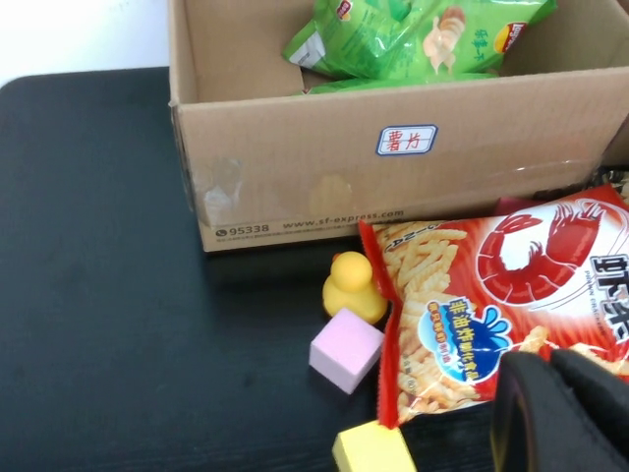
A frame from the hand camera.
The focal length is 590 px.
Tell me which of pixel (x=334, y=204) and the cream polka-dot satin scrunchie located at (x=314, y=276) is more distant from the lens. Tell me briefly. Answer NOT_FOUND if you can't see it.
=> NOT_FOUND
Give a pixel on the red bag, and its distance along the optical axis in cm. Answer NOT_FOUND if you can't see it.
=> (x=501, y=295), 37 centimetres
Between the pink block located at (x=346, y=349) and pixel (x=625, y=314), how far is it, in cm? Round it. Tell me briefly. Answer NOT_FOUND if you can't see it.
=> Best guess: 17 centimetres.
